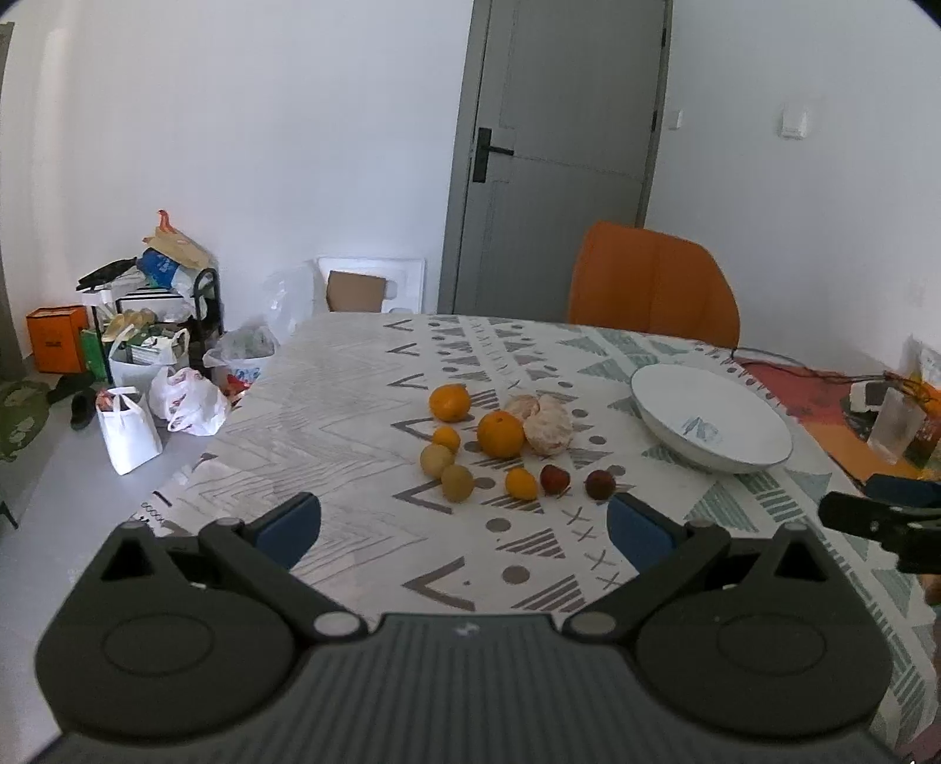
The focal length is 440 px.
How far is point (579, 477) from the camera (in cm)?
36.5
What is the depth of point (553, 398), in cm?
44.0
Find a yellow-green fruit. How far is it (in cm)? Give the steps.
Pixel: (456, 478)
Opposite edges: (457, 465), (457, 502)
Size in the image = 502 - 465 = 37 px
Real size ≈ 2.8 cm
Depth = focal length × real size / size in the image = 440 × 2.8 / 37 = 33.3 cm
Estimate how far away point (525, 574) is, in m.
0.268
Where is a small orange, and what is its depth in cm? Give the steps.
Pixel: (501, 436)
Opposite edges: (501, 410), (501, 458)
Size in the image = 458 - 410 = 48 px
Real size ≈ 4.1 cm
Depth = focal length × real size / size in the image = 440 × 4.1 / 48 = 37.6 cm
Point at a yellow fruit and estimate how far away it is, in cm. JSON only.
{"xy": [446, 436], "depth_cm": 36.5}
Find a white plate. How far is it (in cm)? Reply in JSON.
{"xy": [704, 415], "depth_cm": 47.2}
